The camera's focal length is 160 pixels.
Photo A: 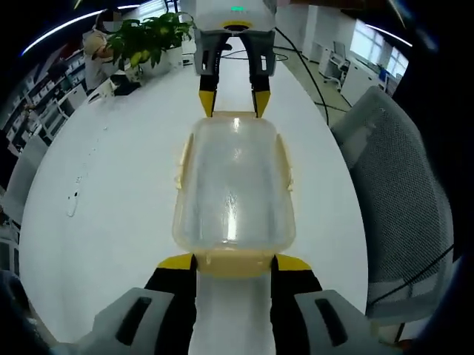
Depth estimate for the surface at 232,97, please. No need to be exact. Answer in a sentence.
The z-distance from the camera to the surface at 232,97 is 36 cm.
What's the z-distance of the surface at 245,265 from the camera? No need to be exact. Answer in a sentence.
The range from the camera to the surface at 245,265 is 11 cm.
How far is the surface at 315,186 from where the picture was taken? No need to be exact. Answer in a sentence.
The surface at 315,186 appears at a camera distance of 23 cm.
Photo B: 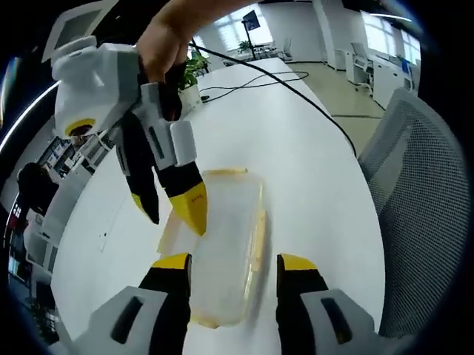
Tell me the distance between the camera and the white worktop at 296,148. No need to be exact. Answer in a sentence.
Looking through the camera, the white worktop at 296,148 is about 29 cm away.
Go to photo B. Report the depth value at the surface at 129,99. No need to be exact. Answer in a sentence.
The surface at 129,99 appears at a camera distance of 8 cm.
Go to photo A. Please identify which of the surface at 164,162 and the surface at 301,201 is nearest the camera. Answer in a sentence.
Comparing how far the surface at 164,162 and the surface at 301,201 are from the camera, the nearer is the surface at 301,201.
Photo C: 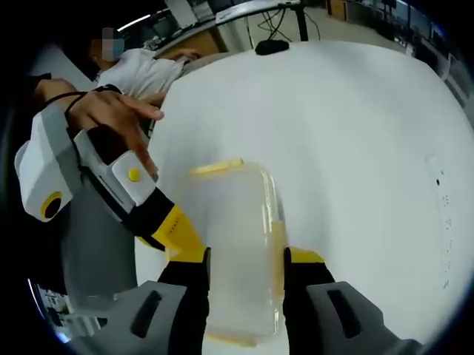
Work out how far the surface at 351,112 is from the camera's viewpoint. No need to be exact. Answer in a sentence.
In this image, the depth of the surface at 351,112 is roughly 20 cm.
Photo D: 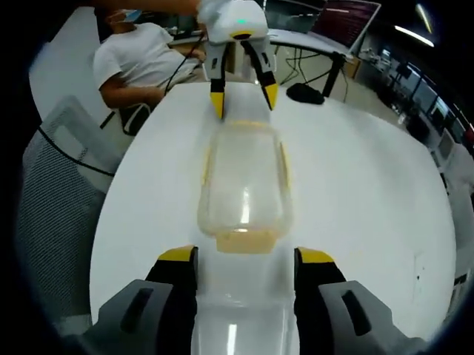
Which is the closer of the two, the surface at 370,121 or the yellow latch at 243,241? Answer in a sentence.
The surface at 370,121 and the yellow latch at 243,241 differ in depth, and the closer of them is the yellow latch at 243,241.
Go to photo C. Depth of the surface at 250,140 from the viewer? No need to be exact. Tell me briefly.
The depth at the surface at 250,140 is 24 cm.
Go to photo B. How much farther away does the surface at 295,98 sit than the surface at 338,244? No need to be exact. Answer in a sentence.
Along the depth axis, the surface at 295,98 lies beyond the surface at 338,244 by 28 cm.
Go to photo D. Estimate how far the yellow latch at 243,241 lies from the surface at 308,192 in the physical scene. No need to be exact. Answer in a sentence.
The segment joining the surface at 308,192 and the yellow latch at 243,241 has a length of 11 cm.
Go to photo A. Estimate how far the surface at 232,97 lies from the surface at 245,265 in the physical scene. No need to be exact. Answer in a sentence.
The surface at 245,265 and the surface at 232,97 are 38 cm apart.
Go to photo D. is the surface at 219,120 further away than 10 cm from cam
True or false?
true
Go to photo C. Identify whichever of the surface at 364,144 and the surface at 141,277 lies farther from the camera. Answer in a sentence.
Between the surface at 364,144 and the surface at 141,277, the one lying at greater depth is the surface at 141,277.
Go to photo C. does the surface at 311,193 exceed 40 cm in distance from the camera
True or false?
false
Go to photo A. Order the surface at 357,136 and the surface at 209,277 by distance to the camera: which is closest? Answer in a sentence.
Of the surface at 357,136 and the surface at 209,277, the shallower in depth is the surface at 209,277.
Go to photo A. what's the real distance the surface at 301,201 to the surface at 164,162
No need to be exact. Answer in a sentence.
As the crow flies, the surface at 301,201 to the surface at 164,162 is 23 cm.
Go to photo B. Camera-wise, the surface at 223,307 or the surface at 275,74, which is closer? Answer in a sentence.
Of the surface at 223,307 and the surface at 275,74, the one in front from the camera's view is the surface at 223,307.
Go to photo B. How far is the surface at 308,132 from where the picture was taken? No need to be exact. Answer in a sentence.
The image puts the surface at 308,132 at a depth of 31 cm.
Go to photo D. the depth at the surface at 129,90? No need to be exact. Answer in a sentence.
Relative to the camera, the surface at 129,90 sits at a depth of 40 cm.
